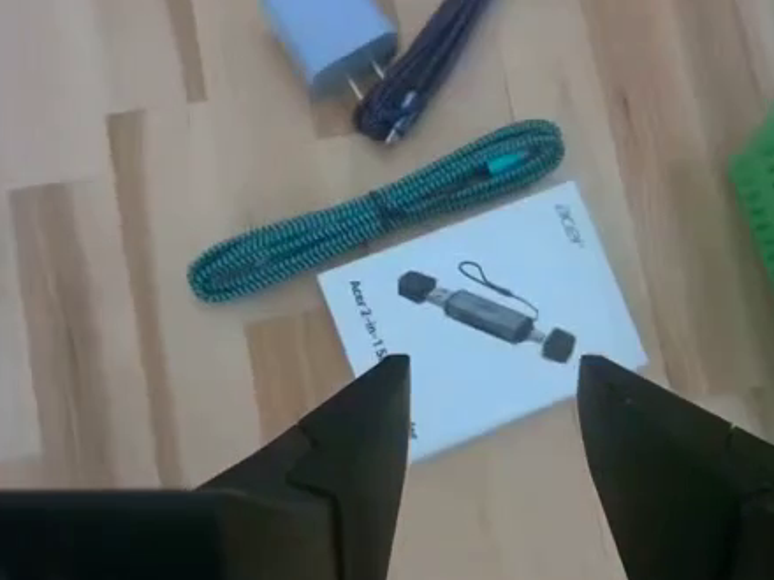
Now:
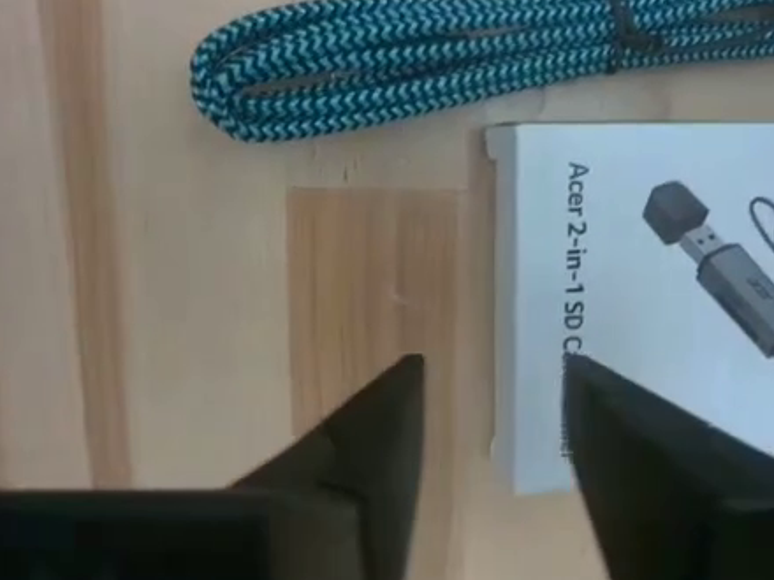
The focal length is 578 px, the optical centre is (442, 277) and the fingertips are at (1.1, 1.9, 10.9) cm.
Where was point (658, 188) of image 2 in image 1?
[402, 278]
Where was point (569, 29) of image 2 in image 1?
[356, 217]
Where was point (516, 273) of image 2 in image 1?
[342, 342]
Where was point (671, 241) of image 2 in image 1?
[421, 301]
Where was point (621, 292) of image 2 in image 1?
[402, 337]
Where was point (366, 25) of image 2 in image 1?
[262, 239]
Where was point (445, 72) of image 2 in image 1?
[305, 250]
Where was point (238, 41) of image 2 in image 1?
[206, 259]
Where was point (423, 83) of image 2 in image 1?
[296, 257]
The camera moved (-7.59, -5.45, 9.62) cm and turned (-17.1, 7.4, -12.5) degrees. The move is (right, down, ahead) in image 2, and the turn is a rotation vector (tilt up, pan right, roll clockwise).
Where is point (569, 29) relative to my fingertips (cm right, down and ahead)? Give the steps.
In image 1: (356, 217)
Lens distortion: small
Without the rotation = (356, 217) rotated by (17.1, -7.4, 12.5) degrees = (304, -1)
Parallax in x = 304 − 569 = -265 px
Pixels from centre = 304 − 442 = -138 px
Depth = (focal length × move right − pixels from centre × move ahead) / parallax = (578 × (-7.59) − (-138) × 9.62) / (-265) = (-4387.02 − (-1327.56)) / (-265) = -3059.46 / (-265) = 11.5 cm
Right of the camera = (x − centre x) × depth / focal length = (569 − 442) × 11.5 / 578 = 2.5 cm
Down from the camera = (y − centre y) × depth / focal length = (29 − 277) × 11.5 / 578 = -4.9 cm
Offset = (right, down, depth) − fingertips = (2.5, -4.9, 11.5) − (1.1, 1.9, 10.9) = (1.4, -6.8, 0.6) cm
Between the fingers? no
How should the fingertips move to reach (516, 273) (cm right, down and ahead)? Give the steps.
In image 1: (342, 342)
Lens distortion: small
Without the rotation = (342, 342) rotated by (17.1, -7.4, 12.5) degrees = (267, 135)
Parallax in x = 267 − 516 = -249 px
Pixels from centre = 267 − 442 = -175 px
Depth = (focal length × move right − pixels from centre × move ahead) / parallax = (578 × (-7.59) − (-175) × 9.62) / (-249) = (-4387.02 − (-1683.5)) / (-249) = -2703.52 / (-249) = 10.9 cm
Right of the camera = (x − centre x) × depth / focal length = (516 − 442) × 10.9 / 578 = 1.4 cm
Down from the camera = (y − centre y) × depth / focal length = (273 − 277) × 10.9 / 578 = -0.1 cm
Offset = (right, down, depth) − fingertips = (1.4, -0.1, 10.9) − (1.1, 1.9, 10.9) = (0.3, -2.0, 0.0) cm
Between the fingers? no
